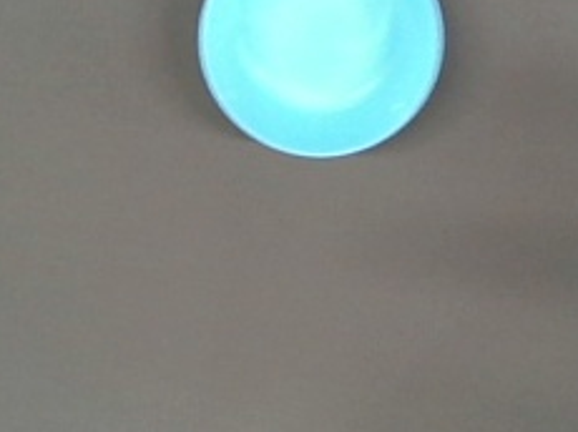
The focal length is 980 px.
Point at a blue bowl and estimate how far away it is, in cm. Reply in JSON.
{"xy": [322, 13], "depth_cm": 52.4}
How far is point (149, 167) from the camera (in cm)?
55.3
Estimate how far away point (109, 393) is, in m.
0.60
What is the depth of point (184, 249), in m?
0.57
